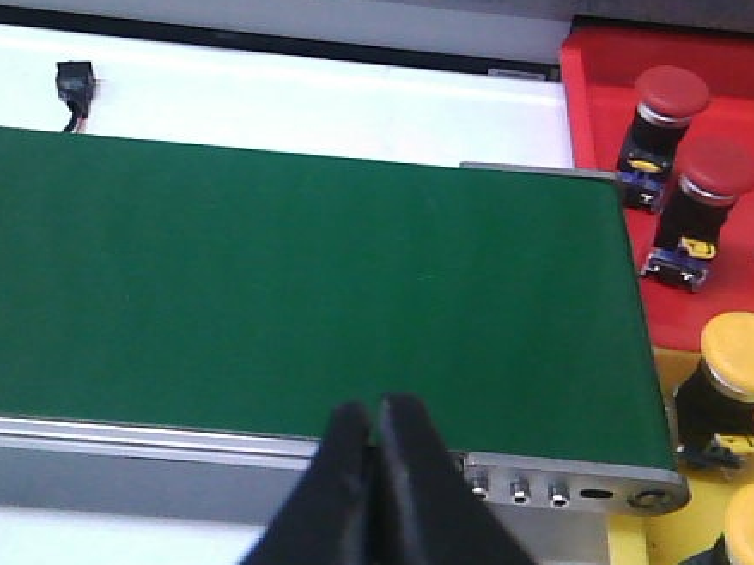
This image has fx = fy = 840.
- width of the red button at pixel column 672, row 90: 3.5 cm
